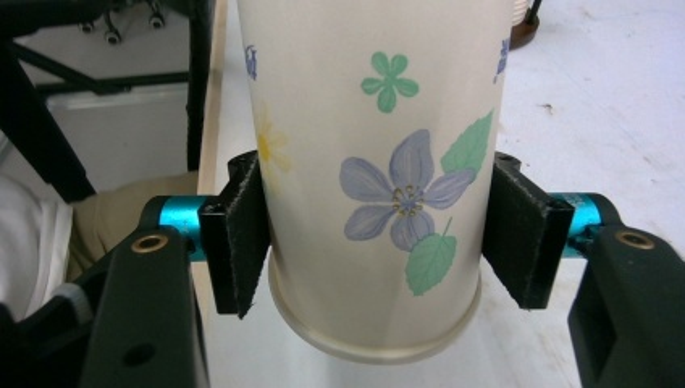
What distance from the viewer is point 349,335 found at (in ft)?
0.299

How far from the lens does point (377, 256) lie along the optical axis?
0.081m

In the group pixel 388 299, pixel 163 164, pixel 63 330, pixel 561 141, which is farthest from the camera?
pixel 163 164

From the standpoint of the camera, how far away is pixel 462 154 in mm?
76

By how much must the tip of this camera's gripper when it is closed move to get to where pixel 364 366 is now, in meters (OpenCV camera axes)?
(0.002, 0.076, 0.055)

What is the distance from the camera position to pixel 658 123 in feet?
0.858

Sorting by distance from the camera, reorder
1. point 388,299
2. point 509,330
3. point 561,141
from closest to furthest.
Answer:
point 388,299, point 509,330, point 561,141

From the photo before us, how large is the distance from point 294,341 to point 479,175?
0.440 ft

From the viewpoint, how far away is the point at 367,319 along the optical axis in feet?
0.289

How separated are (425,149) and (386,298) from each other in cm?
3.8

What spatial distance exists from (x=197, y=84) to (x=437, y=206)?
1.098ft

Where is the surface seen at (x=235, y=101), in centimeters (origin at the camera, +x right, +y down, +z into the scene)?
(-9.1, -7.9, 29.8)

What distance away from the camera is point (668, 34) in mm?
336

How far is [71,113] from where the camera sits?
51.06 inches

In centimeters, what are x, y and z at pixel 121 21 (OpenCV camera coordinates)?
(-106.9, -83.3, 169.1)

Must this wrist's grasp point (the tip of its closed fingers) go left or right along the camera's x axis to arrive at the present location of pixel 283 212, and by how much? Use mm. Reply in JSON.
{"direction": "left", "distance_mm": 23}

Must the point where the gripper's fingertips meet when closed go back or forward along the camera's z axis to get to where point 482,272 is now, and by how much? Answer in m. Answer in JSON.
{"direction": "forward", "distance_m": 0.081}

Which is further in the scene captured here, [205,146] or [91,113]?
[91,113]

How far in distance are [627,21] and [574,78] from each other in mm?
130

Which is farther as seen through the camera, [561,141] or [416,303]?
[561,141]

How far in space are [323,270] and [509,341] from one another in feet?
0.435

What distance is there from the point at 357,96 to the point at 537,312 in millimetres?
168

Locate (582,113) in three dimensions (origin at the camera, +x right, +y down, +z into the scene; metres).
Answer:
(0.187, -0.062, 0.271)

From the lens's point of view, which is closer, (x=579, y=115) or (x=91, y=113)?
(x=579, y=115)

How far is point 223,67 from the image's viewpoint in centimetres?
33.1

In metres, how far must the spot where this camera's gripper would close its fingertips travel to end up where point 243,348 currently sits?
0.110

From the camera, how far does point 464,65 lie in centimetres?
6.7
